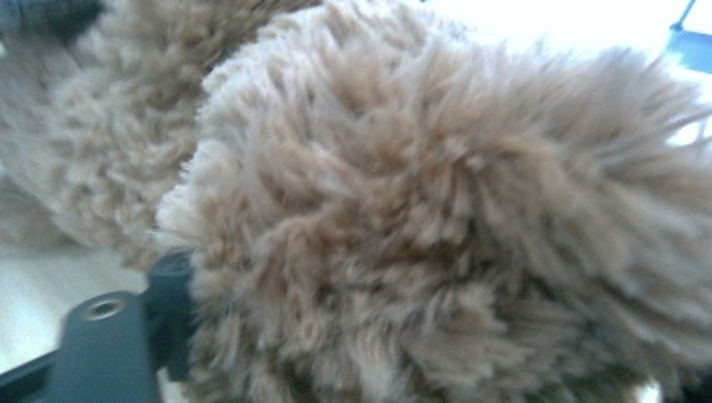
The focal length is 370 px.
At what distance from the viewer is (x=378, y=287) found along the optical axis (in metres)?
0.069

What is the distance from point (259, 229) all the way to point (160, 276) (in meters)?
0.021

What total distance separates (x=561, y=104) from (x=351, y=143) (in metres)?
0.039

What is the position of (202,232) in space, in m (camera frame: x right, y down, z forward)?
(-0.032, 0.007, 0.075)

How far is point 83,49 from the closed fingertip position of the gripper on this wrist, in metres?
0.131

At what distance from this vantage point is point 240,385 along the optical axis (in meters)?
0.069

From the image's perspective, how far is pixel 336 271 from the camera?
7.0 centimetres

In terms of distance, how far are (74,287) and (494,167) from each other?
0.186 m

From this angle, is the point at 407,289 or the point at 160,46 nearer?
the point at 407,289

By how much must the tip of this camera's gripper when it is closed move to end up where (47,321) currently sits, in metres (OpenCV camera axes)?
(-0.136, 0.043, 0.037)

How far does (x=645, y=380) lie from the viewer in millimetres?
63

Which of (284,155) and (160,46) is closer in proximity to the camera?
(284,155)

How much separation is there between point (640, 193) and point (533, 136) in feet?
0.066

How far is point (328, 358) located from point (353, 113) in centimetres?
4.8

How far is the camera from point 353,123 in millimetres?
75

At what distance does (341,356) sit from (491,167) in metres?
0.045

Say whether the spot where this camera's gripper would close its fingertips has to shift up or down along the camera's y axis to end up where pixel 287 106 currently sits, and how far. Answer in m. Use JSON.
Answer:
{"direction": "up", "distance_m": 0.027}

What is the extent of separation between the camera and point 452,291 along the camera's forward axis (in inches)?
2.65

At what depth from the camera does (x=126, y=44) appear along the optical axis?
0.130 m

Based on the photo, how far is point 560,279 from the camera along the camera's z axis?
65 millimetres

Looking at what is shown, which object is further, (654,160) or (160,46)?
(160,46)

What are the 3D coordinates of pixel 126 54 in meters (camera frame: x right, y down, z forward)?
(-0.082, -0.053, 0.131)

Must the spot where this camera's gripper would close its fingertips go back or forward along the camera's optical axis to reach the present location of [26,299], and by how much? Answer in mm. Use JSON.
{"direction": "forward", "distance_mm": 46}

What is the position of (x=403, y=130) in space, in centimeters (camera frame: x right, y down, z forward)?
(1.0, -1.4, 7.2)

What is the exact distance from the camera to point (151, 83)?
5.15 inches
